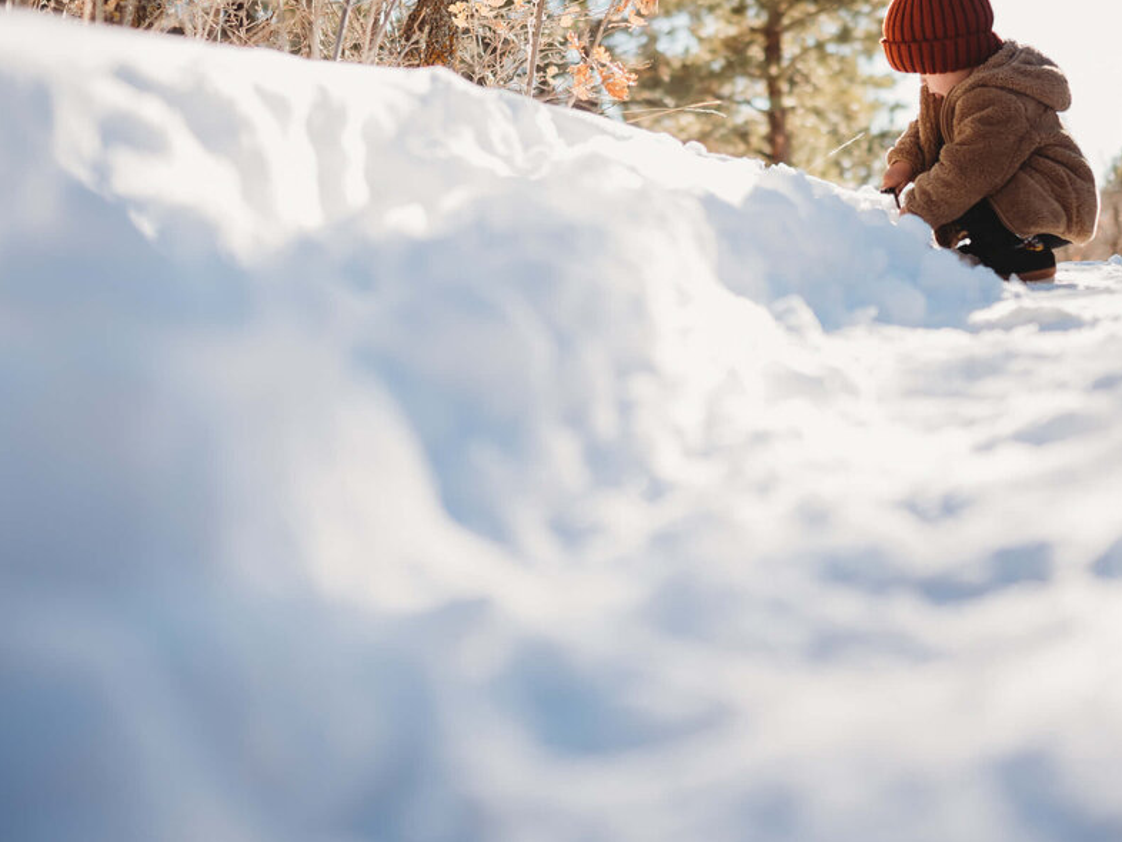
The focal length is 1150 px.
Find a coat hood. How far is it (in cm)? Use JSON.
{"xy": [1024, 76], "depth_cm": 193.6}
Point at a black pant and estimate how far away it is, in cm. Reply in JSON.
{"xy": [1002, 243], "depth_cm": 196.6}
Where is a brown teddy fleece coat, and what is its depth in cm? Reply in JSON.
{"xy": [1001, 150], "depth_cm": 192.2}
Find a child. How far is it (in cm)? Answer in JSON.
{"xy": [979, 123], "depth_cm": 192.3}
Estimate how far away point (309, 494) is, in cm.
85.1
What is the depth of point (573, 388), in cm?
102.0
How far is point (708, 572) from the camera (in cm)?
89.0
